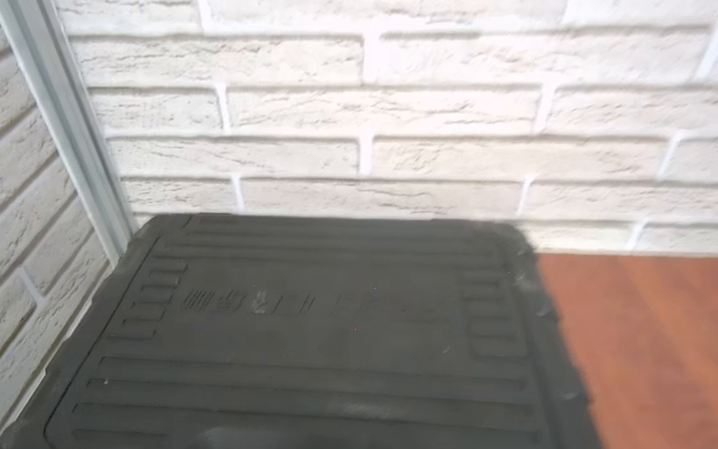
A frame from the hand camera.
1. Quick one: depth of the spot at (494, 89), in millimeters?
The depth is 449 mm.
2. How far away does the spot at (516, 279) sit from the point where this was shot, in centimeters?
Looks like 35.2 cm.
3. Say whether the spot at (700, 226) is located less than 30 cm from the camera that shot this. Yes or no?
No
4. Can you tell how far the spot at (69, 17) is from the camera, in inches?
The depth is 16.1 in.
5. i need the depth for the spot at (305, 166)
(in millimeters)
Maybe 493 mm.
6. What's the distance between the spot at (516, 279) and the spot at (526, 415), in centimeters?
It's about 11.9 cm.
